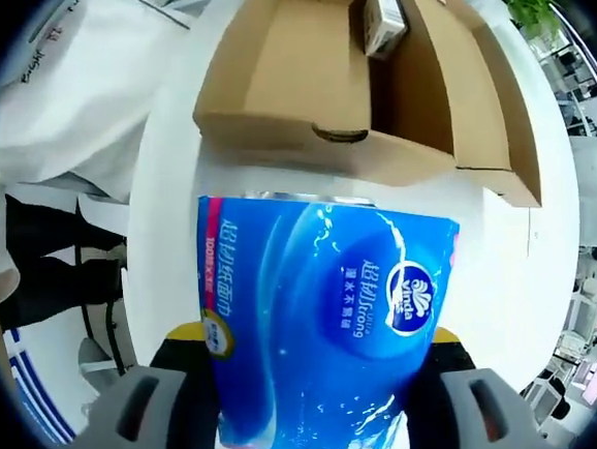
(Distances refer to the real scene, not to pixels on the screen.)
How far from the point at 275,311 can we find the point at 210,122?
9.8 centimetres

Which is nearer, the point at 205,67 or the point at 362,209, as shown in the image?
the point at 362,209

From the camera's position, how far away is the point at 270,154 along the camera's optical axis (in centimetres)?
14.9

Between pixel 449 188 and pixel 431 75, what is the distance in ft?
0.436

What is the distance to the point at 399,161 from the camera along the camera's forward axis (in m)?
0.124

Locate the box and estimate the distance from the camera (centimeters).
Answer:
[299, 67], 18.8 centimeters

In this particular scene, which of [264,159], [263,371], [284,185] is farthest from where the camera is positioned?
[284,185]

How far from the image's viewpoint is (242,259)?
0.059 m

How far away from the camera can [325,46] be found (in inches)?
7.50

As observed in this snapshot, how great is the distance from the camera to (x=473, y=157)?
0.106m

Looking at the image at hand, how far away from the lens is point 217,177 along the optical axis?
0.186m

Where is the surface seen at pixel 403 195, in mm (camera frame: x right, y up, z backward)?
(103, 29, -196)

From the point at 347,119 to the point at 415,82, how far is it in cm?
7.7

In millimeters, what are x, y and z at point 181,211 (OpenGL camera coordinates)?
(-110, 12, -183)

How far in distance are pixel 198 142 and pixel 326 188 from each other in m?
0.132

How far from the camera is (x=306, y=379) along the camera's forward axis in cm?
5.5

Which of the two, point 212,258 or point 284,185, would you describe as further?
point 284,185

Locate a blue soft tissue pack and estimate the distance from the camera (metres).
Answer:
(331,327), 0.056 metres

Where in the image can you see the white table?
(164,223)

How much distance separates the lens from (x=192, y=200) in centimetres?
18.4

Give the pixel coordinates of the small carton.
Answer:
[381,17]
